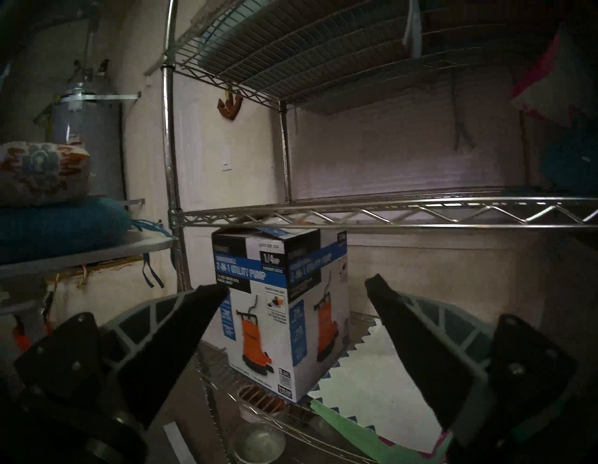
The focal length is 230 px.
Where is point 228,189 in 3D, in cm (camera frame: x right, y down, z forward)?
(-33.6, -18.9, 111.7)

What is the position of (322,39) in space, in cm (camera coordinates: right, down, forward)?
(5.8, -40.6, 44.2)

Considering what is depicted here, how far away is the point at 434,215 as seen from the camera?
0.21 meters

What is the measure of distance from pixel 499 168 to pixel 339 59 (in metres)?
0.55

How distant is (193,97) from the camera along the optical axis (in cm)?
121.8

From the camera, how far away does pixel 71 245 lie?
31.9cm

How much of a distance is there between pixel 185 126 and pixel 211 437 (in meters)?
1.62

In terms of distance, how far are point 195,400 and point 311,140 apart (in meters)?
1.38

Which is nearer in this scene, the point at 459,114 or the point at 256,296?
the point at 256,296

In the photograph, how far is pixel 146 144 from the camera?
62.60 inches

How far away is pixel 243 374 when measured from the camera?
48.7cm

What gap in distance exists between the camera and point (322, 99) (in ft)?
2.40

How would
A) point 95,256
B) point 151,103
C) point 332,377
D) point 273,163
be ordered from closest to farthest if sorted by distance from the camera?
point 95,256 → point 332,377 → point 273,163 → point 151,103

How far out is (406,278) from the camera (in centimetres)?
72.0

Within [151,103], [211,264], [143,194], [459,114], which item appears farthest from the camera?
[143,194]

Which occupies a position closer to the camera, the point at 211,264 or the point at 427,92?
the point at 427,92

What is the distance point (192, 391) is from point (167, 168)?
1.23 meters

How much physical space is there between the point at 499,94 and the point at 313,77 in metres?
0.56

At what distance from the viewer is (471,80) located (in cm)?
56.7

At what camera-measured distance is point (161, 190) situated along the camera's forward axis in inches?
61.20

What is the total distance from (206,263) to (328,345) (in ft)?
3.47

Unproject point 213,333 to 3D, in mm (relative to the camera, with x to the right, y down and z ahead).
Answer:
(-544, 700, 1423)

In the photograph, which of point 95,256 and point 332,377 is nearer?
point 95,256
